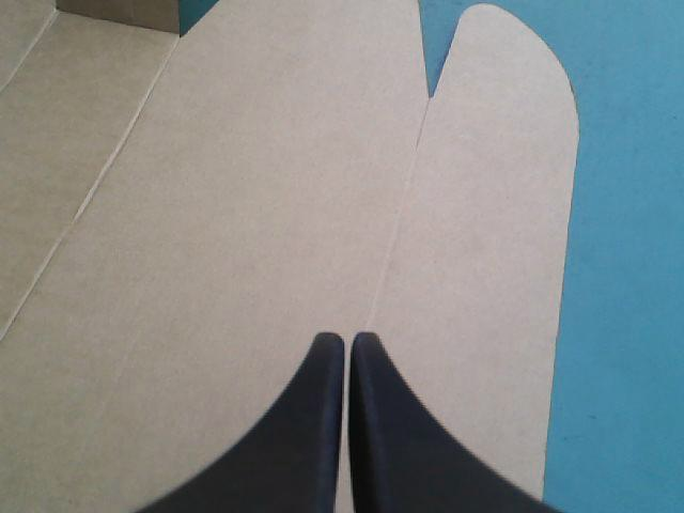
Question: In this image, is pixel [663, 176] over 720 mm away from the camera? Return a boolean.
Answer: false

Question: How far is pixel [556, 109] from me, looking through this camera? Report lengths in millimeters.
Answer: 363 mm

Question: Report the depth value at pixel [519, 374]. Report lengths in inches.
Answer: 11.1 in

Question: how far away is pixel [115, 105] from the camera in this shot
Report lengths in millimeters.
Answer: 351 mm

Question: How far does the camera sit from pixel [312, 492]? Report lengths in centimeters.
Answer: 6.3 cm

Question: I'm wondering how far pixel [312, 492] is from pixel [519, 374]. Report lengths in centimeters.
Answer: 24.5 cm

